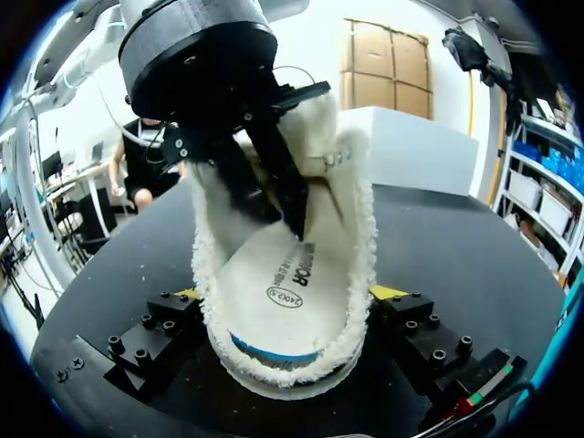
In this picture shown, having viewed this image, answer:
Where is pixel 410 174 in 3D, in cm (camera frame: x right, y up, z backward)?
(22.8, 8.1, -31.9)

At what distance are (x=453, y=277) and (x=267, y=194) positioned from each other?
6.85 inches

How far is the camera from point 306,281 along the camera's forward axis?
9.9 centimetres

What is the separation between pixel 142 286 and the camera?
0.11m

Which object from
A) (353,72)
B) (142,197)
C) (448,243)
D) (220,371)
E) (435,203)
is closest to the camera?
(220,371)

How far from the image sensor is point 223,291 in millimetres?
79

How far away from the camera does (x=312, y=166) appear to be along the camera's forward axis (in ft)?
0.43

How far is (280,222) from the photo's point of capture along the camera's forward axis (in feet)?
0.46

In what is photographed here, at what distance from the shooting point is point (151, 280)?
0.12 m

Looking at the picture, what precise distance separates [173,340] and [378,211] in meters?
0.25

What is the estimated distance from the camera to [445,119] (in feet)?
3.73

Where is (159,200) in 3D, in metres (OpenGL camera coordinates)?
(-0.217, 0.027, -0.261)

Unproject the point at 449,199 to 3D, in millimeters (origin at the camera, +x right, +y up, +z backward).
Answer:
(309, 34, -287)

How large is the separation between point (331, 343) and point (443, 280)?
0.12 m

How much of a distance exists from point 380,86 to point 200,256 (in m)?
1.57

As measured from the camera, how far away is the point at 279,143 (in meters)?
0.12

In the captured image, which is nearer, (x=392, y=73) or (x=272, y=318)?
(x=272, y=318)

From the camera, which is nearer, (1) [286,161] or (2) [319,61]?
(1) [286,161]

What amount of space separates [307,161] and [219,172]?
61 mm

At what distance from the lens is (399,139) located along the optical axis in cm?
29.0

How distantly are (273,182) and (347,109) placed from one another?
1.36 metres

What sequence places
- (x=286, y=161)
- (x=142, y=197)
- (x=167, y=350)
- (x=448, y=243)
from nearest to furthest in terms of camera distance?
1. (x=167, y=350)
2. (x=286, y=161)
3. (x=448, y=243)
4. (x=142, y=197)
